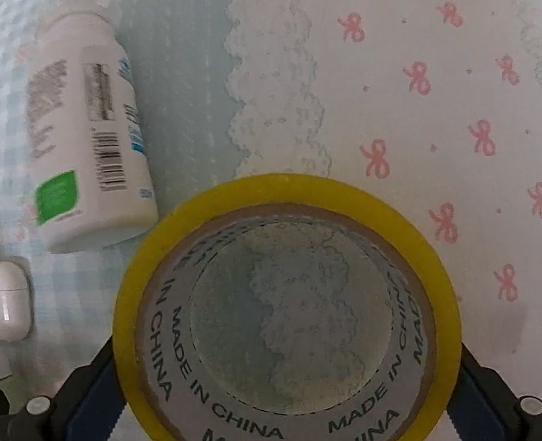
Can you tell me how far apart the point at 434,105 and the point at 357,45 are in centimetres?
3.9

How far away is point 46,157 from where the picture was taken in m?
0.10

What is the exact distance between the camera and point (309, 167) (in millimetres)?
127

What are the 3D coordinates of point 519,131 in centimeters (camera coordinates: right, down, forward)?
(10.1, -3.8, 11.5)

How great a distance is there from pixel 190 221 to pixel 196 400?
62mm

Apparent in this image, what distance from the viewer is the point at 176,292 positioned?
105 mm

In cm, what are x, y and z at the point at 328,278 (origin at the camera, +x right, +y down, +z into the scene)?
(2.1, 2.1, 12.6)

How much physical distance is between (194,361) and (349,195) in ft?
0.27

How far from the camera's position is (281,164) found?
0.422 feet

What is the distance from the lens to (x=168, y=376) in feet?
0.32

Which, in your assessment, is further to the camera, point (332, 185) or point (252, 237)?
point (252, 237)

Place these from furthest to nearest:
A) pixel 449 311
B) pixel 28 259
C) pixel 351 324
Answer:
pixel 28 259
pixel 351 324
pixel 449 311

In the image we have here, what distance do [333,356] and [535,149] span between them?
0.390ft

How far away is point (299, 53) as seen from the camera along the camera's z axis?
5.11 inches

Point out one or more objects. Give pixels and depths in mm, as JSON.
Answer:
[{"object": "yellow tape roll", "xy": [283, 192], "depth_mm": 81}]

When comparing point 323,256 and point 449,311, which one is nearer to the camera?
point 449,311

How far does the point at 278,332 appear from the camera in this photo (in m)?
0.13

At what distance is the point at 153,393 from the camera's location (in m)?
0.09
